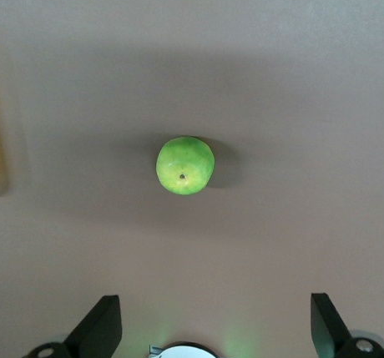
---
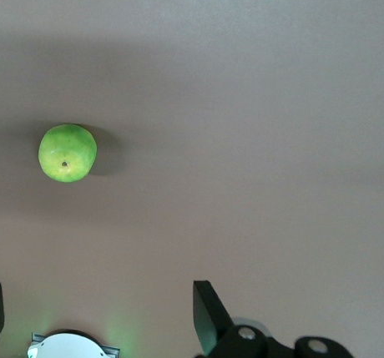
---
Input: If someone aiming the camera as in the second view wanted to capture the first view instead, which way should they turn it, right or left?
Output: left
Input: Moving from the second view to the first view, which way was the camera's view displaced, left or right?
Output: left
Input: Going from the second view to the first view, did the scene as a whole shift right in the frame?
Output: yes
